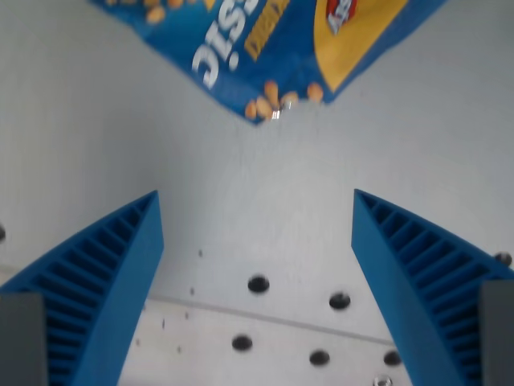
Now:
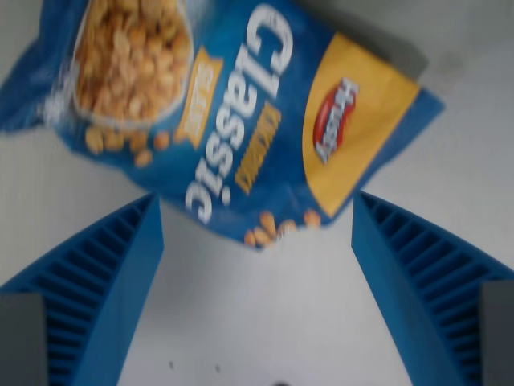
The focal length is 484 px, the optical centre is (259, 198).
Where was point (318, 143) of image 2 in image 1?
[331, 14]
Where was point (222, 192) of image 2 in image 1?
[230, 57]
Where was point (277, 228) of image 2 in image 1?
[280, 100]
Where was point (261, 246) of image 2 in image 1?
[261, 119]
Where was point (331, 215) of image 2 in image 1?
[333, 90]
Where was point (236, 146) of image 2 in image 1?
[249, 11]
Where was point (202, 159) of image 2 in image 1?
[214, 22]
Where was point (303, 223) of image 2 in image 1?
[306, 97]
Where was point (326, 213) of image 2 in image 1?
[329, 88]
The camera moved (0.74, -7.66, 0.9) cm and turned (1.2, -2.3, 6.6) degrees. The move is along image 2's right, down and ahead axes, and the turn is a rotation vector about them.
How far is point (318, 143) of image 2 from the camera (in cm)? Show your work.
Match in image 1: (331, 14)
Lens distortion: small
Corrected for the turn = (331, 14) rotated by (-1.2, 2.3, -6.6) degrees = (329, 16)
Parallax in y = 16 - 143 = -127 px
Pixels from centre = 16 - 198 = -182 px
Depth = (focal length · move down - pixels from centre · move ahead) / parallax = (484 · (-7.66) - (-182) · 0.9) / (-127) = (-3707.44 - (-163.8)) / (-127) = -3543.64 / (-127) = 27.9 cm
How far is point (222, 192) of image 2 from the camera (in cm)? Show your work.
Match in image 1: (230, 57)
Lens distortion: small
Corrected for the turn = (230, 57) rotated by (-1.2, 2.3, -6.6) degrees = (234, 71)
Parallax in y = 71 - 192 = -121 px
Pixels from centre = 71 - 198 = -127 px
Depth = (focal length · move down - pixels from centre · move ahead) / parallax = (484 · (-7.66) - (-127) · 0.9) / (-121) = (-3707.44 - (-114.3)) / (-121) = -3593.14 / (-121) = 29.7 cm
